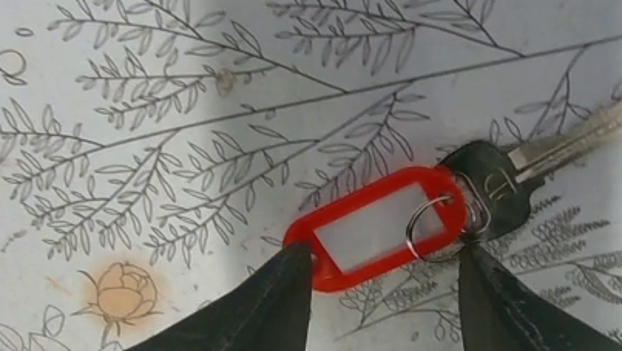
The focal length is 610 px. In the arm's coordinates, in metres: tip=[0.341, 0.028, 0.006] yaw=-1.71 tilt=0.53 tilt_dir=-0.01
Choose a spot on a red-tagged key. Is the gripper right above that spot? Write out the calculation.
Red-tagged key: pixel (355, 234)
Where the gripper would land: (384, 256)
Gap right in the image ~ -0.007 m
Gap up in the image ~ 0.006 m
Image right, in the arm's axes = (cos(yaw), sin(yaw)) = (cos(-1.71), sin(-1.71)) = (-0.139, -0.990)
Image up, in the arm's axes = (-sin(yaw), cos(yaw)) = (0.990, -0.139)
Move = gap right * image right + gap up * image up = -0.007 * (-0.139, -0.990) + 0.006 * (0.990, -0.139) = (0.007, 0.006) m
Target = tip + move = (0.341, 0.028) + (0.007, 0.006) = (0.348, 0.034) m
Length of the move = sqrt(0.007**2 + 0.006**2) = 0.009 m
Lined up (within 0.02 m)? 0.009 < 0.02, so yes
